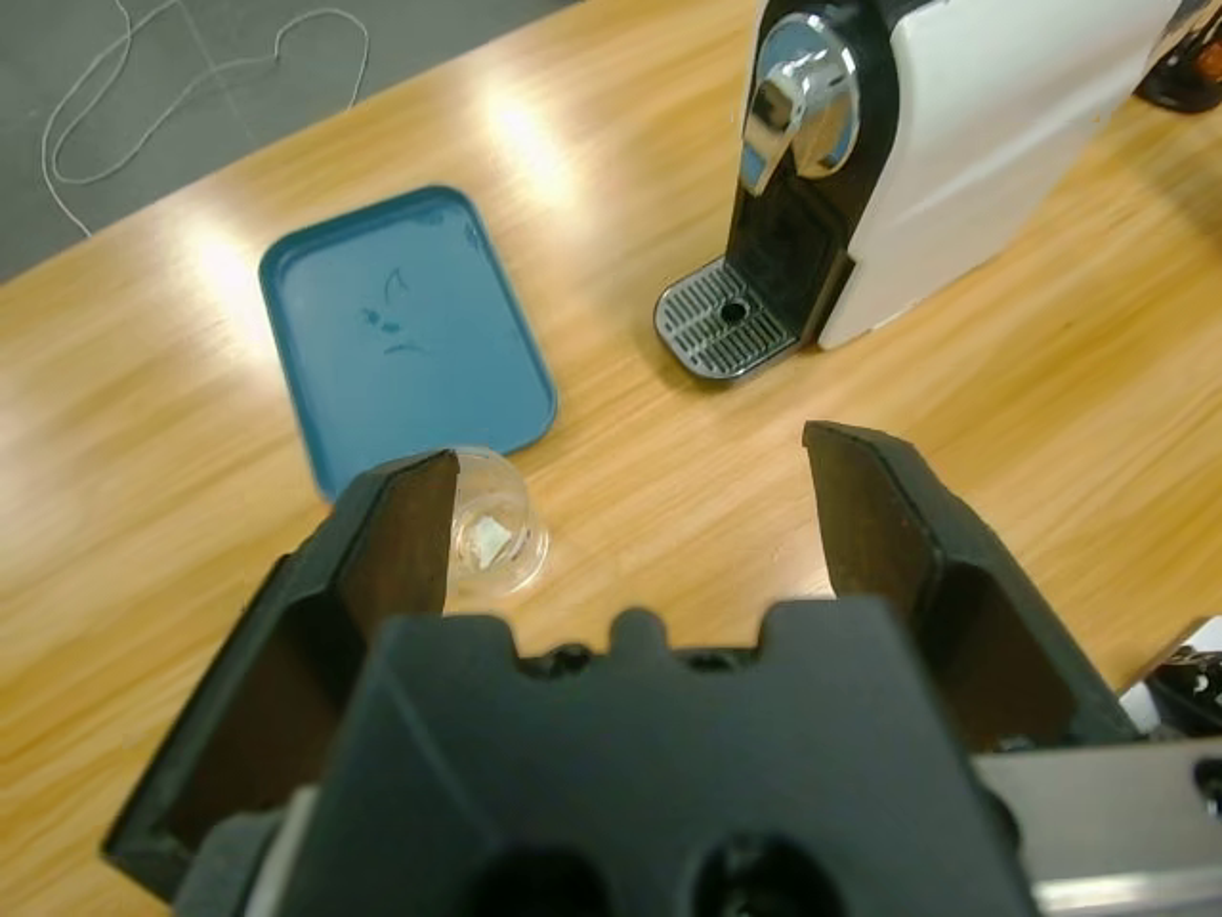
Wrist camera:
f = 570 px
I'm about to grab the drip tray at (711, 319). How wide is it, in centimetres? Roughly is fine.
8 cm

